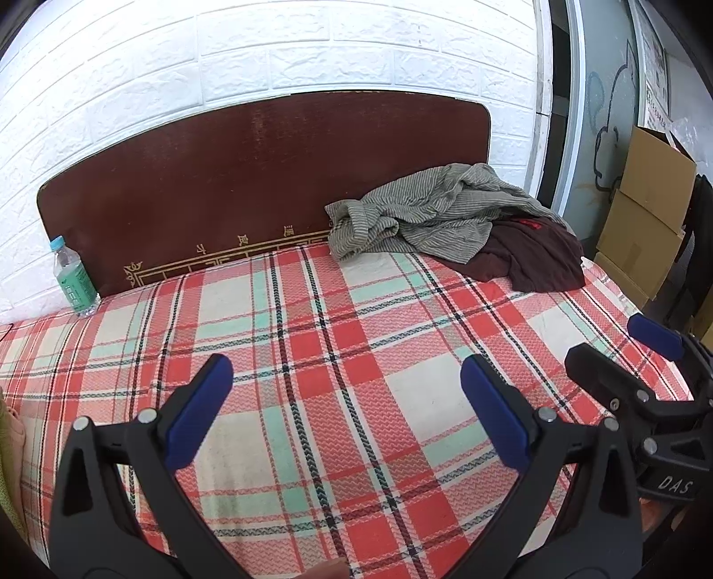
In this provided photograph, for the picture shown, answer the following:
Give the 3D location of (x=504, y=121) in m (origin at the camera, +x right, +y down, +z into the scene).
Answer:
(0.350, -0.365, 0.463)

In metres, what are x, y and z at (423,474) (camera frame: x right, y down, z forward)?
(0.061, 0.153, 0.176)

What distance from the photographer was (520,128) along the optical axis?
1.589 feet

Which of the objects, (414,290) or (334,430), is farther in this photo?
(414,290)

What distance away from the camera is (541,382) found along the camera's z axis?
221mm

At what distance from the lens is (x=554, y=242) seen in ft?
1.168

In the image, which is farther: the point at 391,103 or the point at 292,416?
the point at 391,103

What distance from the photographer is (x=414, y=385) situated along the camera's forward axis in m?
0.243

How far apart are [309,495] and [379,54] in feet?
1.769

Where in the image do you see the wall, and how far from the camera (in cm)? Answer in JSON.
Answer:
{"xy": [312, 49], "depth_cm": 28.0}

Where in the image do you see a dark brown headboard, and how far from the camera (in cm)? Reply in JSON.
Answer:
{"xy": [250, 178], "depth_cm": 35.8}

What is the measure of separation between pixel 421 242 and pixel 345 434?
0.915 ft

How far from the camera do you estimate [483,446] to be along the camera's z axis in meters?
0.186

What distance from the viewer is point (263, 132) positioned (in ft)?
1.057

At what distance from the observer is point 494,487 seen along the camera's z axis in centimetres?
15.4

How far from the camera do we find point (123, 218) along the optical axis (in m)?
0.316

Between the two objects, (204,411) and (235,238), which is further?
(235,238)

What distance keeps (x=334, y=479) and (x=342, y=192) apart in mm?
376

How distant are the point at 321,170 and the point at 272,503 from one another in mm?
407
